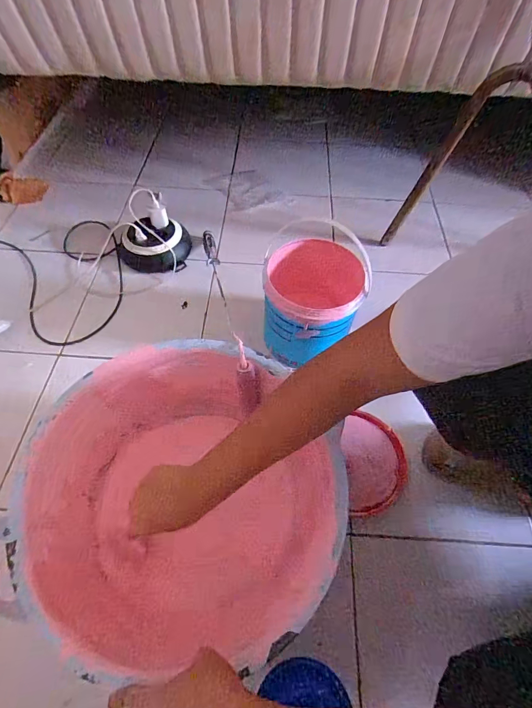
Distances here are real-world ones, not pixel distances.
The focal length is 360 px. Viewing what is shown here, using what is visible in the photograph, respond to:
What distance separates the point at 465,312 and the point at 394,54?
2.210 feet

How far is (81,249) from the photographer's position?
96.9 cm

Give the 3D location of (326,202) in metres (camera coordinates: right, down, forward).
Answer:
(0.187, -0.466, 1.120)

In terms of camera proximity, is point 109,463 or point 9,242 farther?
point 9,242

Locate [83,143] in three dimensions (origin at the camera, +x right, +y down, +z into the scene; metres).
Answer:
(-0.535, -0.617, 1.068)

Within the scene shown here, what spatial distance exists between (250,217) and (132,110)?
410mm

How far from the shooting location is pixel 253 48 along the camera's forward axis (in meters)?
0.914

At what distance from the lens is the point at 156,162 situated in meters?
1.155

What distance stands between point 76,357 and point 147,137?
0.702 metres

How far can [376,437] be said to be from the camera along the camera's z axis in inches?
27.09

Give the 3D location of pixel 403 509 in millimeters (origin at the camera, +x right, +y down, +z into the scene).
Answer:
(235, 267, 622)

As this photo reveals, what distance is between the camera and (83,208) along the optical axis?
124.9 centimetres

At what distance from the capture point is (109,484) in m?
0.611

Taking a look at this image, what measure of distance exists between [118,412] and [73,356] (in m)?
0.246

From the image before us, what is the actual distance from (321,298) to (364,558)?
1.708 feet

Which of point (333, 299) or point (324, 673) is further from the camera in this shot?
point (333, 299)

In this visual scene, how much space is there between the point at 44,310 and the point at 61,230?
0.314 metres

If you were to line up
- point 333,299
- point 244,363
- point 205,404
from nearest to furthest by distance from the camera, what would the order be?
point 244,363 < point 205,404 < point 333,299

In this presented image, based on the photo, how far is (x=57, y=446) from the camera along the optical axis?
524 mm

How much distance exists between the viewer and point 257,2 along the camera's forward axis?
2.540 ft

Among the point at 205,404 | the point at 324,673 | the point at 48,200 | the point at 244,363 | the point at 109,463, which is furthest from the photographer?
the point at 48,200

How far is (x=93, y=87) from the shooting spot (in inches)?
35.70

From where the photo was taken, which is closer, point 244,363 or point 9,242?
point 244,363
